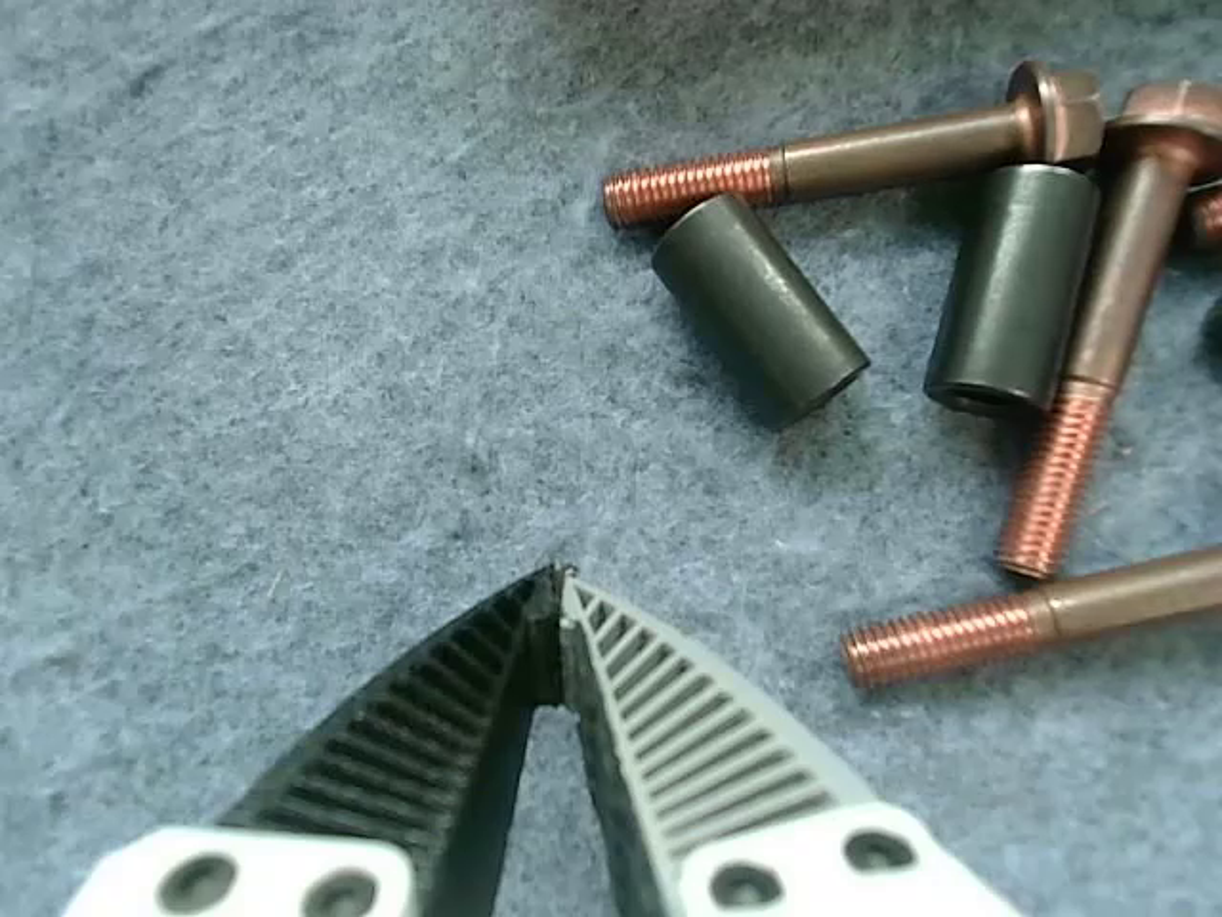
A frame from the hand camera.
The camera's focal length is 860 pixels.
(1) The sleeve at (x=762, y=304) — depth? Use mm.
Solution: Roughly 127 millimeters
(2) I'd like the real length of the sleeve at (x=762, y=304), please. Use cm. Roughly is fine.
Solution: Roughly 4 centimeters
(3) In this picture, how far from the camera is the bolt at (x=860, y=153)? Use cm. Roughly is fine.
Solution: Roughly 13 centimeters
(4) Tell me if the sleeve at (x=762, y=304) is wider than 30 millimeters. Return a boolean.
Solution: False
